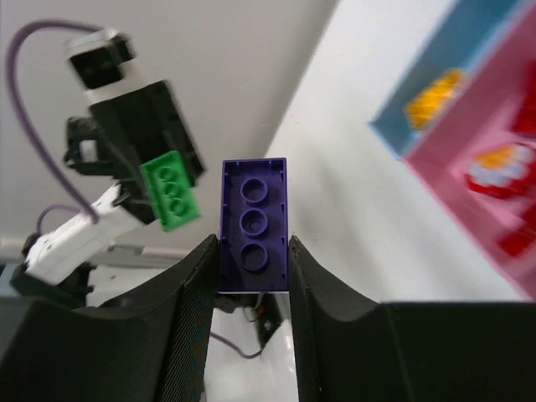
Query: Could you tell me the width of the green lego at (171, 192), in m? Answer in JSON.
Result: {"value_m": 0.034}
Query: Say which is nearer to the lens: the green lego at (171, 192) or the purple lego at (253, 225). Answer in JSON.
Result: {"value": "purple lego"}
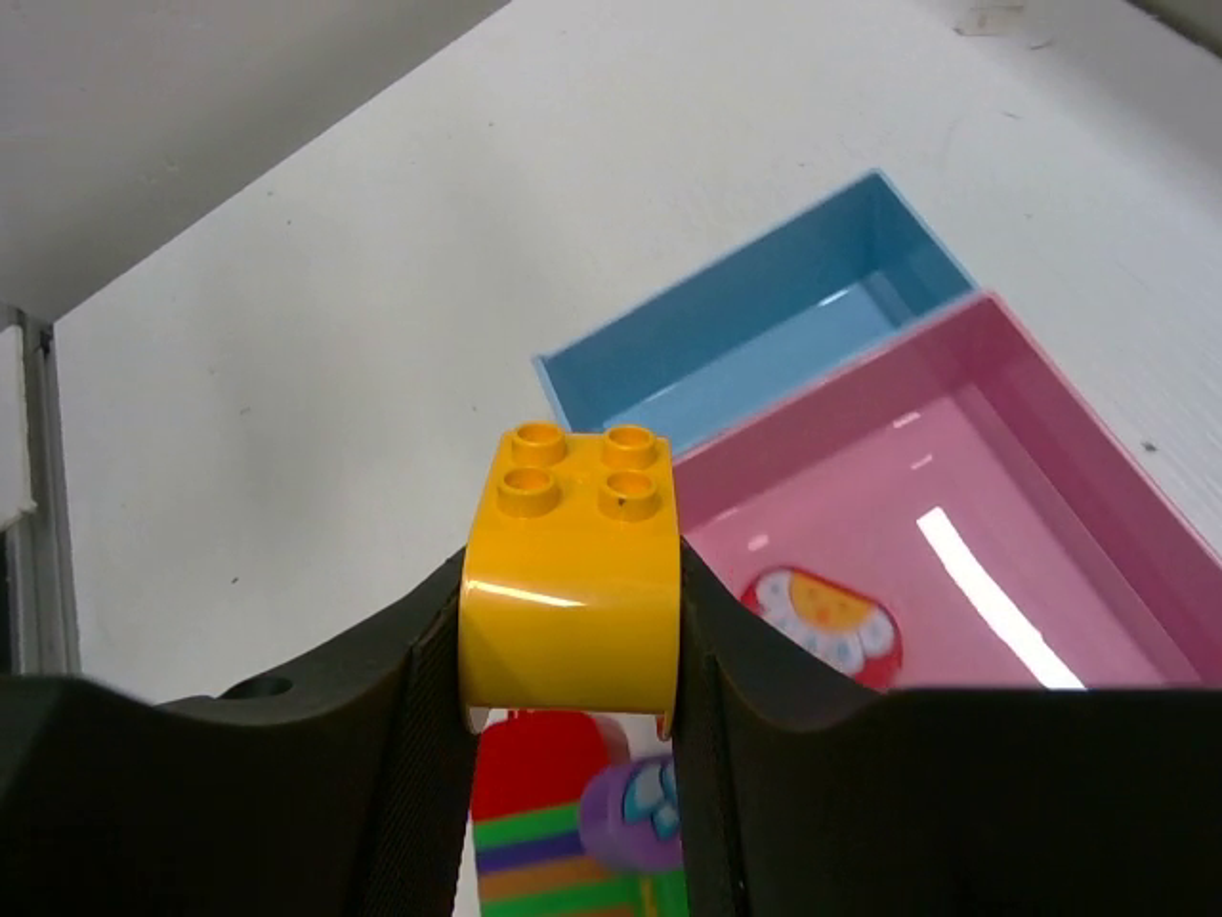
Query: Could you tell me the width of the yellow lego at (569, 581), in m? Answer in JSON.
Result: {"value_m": 0.032}
